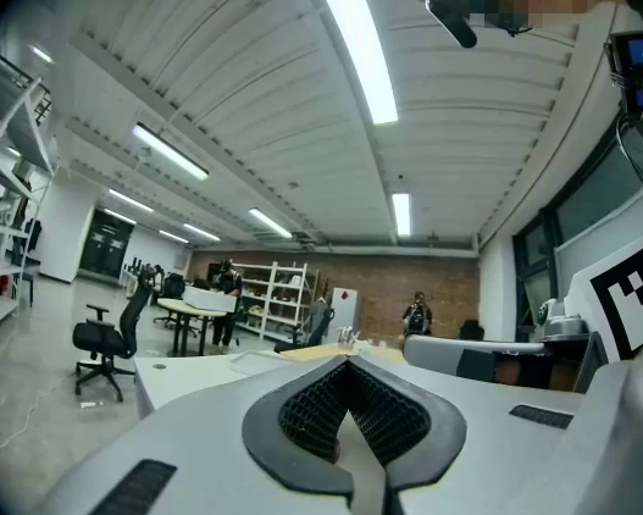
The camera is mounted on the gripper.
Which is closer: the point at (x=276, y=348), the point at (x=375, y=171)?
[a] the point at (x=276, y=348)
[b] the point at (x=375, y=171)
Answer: [b]
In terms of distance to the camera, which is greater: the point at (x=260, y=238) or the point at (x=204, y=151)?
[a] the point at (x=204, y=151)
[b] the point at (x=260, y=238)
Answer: [b]
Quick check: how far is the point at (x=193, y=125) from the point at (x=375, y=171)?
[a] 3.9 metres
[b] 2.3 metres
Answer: [b]
